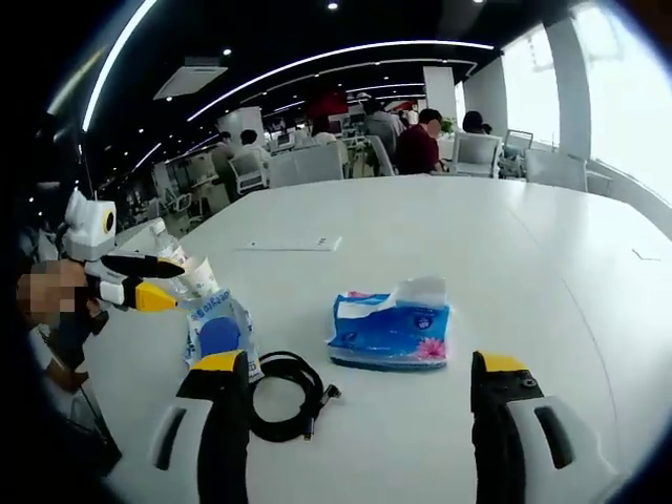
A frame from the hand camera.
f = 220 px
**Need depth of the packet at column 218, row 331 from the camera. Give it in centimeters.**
28.5

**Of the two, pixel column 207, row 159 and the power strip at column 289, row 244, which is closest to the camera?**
power strip at column 289, row 244

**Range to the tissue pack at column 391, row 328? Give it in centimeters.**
24.4

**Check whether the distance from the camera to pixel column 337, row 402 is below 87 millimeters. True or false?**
False

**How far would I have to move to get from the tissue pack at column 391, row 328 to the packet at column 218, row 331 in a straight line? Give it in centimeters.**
25.9

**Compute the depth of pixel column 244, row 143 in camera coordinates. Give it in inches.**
120.6

